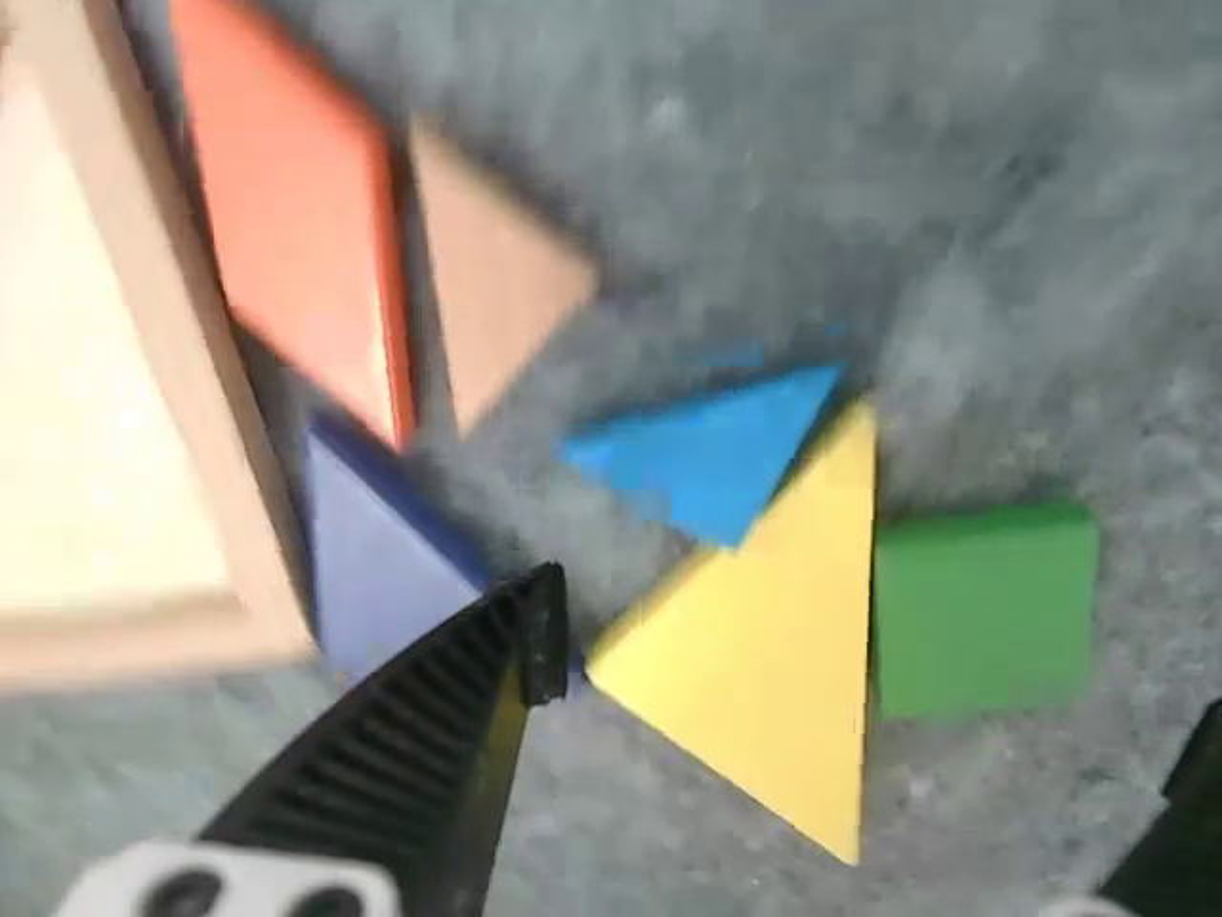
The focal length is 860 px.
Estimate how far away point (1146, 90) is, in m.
0.123
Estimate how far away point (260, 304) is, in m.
0.134
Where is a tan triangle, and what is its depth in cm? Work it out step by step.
Location: (487, 268)
Edge pixels: (433, 277), (584, 252)
Apparent size = sqrt((584 - 433)**2 + (277 - 252)**2) = 153 px
Physical size ~ 2.3 cm
Depth = focal length * physical size / apparent size = 860 * 2.3 / 153 = 12.9 cm
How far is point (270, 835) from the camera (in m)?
0.078
